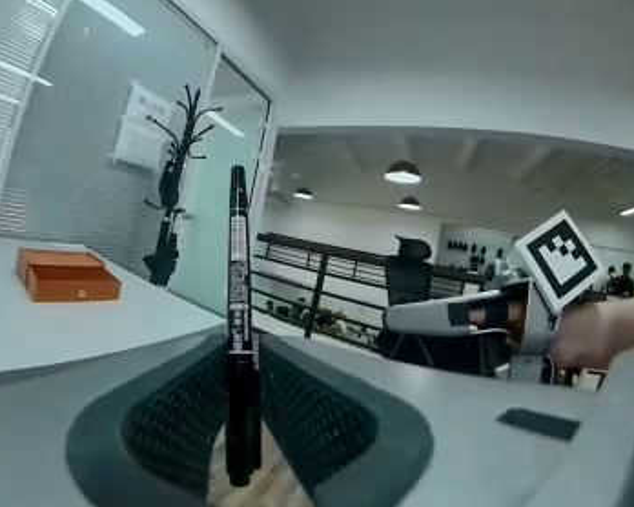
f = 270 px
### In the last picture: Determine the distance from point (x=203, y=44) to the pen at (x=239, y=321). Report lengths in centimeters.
221

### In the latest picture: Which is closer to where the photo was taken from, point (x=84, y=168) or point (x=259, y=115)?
point (x=84, y=168)

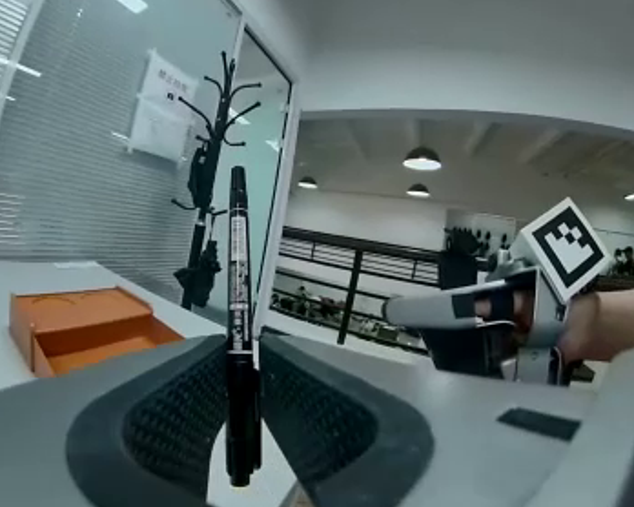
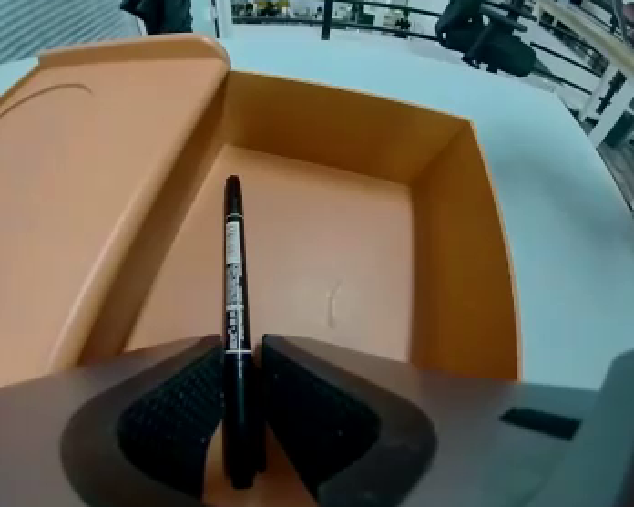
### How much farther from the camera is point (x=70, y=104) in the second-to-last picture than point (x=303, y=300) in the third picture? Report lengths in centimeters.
50

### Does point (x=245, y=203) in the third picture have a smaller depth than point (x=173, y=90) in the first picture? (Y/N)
Y.

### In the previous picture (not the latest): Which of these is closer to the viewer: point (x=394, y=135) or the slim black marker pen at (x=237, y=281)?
slim black marker pen at (x=237, y=281)

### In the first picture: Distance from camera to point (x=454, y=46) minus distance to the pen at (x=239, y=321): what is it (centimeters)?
211

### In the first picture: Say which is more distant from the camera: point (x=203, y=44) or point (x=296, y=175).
point (x=296, y=175)

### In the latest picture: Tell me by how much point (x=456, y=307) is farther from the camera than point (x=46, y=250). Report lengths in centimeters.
6

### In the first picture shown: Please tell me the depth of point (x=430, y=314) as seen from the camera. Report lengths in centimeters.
25

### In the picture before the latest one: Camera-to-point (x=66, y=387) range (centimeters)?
5

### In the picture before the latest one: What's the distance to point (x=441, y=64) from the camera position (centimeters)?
213

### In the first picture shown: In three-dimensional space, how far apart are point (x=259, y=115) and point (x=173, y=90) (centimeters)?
118

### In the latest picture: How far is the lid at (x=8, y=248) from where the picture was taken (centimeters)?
5

